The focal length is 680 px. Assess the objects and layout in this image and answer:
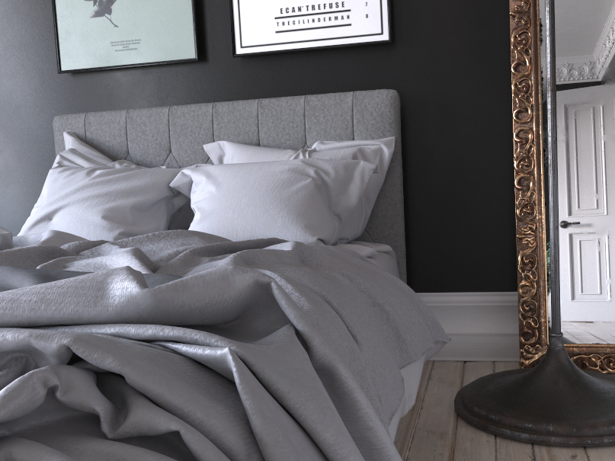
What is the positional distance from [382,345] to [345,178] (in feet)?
3.71

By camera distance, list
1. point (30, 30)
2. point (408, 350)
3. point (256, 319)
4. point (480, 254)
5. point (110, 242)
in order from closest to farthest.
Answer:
point (256, 319)
point (408, 350)
point (110, 242)
point (480, 254)
point (30, 30)

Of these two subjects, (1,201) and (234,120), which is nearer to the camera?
(234,120)

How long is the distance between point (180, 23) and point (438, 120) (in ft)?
4.50

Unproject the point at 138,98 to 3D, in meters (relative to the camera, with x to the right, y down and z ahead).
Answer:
(-0.88, -0.68, 3.56)

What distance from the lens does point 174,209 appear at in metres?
3.06

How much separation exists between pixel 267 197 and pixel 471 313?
1.21m

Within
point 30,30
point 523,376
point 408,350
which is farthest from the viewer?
point 30,30

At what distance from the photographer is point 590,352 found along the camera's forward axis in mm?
2861

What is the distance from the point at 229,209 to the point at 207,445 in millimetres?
1849

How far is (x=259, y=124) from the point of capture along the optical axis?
3226 millimetres

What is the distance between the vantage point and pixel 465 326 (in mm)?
3202

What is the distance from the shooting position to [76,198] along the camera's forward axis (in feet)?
9.43

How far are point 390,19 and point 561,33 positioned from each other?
0.76 metres

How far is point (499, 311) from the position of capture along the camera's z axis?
3.15m

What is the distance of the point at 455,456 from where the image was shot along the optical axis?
84.2 inches

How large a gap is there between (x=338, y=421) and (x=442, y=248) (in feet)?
7.58

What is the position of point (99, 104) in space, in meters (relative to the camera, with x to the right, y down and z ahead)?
(-1.09, -0.67, 3.62)

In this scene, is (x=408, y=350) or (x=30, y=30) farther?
(x=30, y=30)

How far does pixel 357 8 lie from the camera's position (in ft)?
10.4

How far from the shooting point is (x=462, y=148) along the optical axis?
10.3ft

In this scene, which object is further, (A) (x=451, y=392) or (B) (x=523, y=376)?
(A) (x=451, y=392)

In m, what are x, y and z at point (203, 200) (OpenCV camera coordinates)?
(-0.41, -0.12, 2.72)
